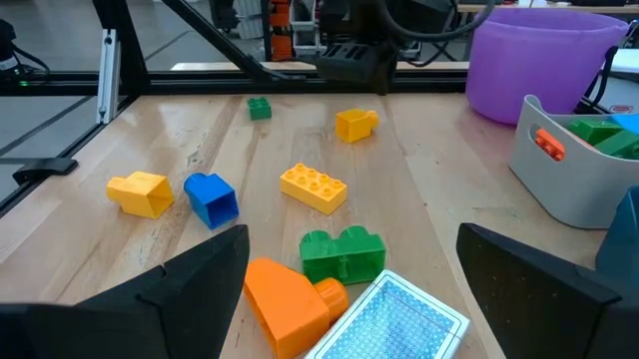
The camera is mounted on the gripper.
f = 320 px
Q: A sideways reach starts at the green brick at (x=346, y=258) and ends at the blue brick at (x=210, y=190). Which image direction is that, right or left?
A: Left
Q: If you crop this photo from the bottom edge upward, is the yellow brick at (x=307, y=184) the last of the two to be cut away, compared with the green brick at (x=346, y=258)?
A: Yes
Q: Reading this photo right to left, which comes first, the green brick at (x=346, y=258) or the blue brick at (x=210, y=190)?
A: The green brick
